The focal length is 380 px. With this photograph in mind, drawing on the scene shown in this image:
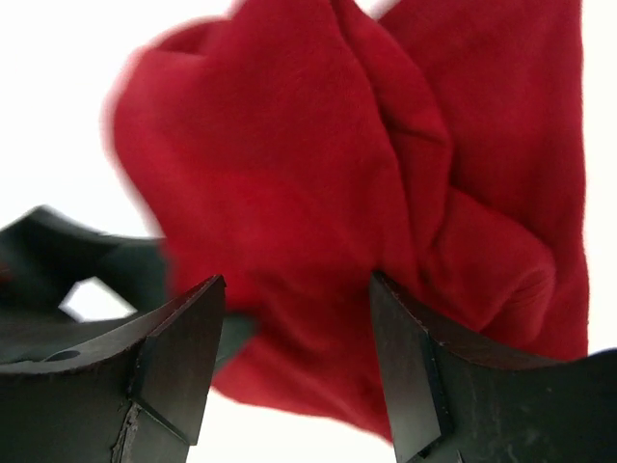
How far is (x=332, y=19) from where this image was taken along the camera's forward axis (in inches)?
4.64

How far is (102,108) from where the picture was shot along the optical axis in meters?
0.28

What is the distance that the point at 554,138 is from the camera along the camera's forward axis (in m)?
0.12

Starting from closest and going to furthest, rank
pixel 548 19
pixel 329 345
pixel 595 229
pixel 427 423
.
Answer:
1. pixel 427 423
2. pixel 548 19
3. pixel 595 229
4. pixel 329 345

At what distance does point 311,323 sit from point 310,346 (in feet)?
0.04

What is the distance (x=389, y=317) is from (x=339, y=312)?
1.99 inches

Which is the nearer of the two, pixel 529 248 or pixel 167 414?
pixel 167 414

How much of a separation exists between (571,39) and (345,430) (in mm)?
230

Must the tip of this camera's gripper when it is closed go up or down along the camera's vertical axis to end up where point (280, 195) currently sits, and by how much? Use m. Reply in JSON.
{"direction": "up", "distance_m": 0.034}

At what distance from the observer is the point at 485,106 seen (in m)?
0.12

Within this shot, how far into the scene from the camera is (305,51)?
12.2 cm

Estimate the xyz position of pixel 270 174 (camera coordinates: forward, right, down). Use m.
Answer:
(0.143, -0.015, -0.022)

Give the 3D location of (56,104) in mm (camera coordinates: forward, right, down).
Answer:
(320, -216, -110)

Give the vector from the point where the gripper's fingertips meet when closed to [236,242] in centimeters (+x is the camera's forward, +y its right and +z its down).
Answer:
(1.5, -2.6, -1.6)

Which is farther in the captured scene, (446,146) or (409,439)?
(446,146)

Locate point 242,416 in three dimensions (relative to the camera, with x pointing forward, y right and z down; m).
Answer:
(0.309, -0.056, 0.149)

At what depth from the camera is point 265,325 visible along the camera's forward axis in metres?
0.18

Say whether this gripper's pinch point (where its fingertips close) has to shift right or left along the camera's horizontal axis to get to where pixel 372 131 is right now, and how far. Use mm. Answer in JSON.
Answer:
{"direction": "right", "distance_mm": 26}

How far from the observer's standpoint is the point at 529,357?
6.9 centimetres

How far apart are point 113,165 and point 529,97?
28.8 centimetres

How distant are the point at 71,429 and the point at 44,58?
0.35 m

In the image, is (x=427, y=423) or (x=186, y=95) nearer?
(x=427, y=423)

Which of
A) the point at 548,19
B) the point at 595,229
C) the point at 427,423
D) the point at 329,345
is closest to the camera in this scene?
the point at 427,423

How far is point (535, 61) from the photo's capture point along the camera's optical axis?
0.12m

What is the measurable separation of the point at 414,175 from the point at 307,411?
0.14 meters

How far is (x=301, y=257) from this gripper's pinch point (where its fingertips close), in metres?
0.01

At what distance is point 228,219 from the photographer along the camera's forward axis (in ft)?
0.52
